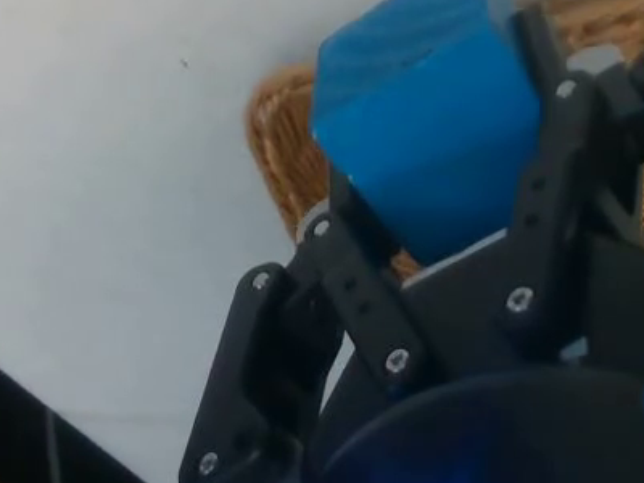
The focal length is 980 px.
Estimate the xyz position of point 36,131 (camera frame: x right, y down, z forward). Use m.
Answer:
(-0.156, -0.060, 0.539)

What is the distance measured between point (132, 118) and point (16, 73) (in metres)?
0.062

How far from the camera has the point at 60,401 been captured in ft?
2.414

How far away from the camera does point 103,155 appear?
0.545 meters

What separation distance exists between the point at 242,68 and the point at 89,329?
0.258 meters

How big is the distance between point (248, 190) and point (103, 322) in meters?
0.172

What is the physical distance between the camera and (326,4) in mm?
454

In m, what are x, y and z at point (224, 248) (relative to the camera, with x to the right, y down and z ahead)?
(-0.058, 0.004, 0.587)

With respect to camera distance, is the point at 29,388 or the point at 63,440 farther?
the point at 63,440

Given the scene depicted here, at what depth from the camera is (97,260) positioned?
61.1cm

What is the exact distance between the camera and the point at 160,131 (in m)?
0.527

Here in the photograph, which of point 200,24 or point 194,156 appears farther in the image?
point 194,156

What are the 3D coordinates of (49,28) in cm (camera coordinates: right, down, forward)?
(-13.4, -10.5, 48.7)

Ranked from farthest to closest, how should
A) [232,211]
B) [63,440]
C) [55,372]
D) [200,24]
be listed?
[63,440], [55,372], [232,211], [200,24]

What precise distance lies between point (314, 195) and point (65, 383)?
32.8 cm

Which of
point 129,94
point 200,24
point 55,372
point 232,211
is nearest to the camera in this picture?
point 200,24

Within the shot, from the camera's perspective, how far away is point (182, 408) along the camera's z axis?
28.33 inches

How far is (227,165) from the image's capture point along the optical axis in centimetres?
53.7

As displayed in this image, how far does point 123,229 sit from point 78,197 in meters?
0.033

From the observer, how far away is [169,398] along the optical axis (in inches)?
28.08

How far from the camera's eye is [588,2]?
386 mm

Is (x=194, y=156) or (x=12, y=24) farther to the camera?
(x=194, y=156)

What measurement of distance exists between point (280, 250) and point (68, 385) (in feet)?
0.764
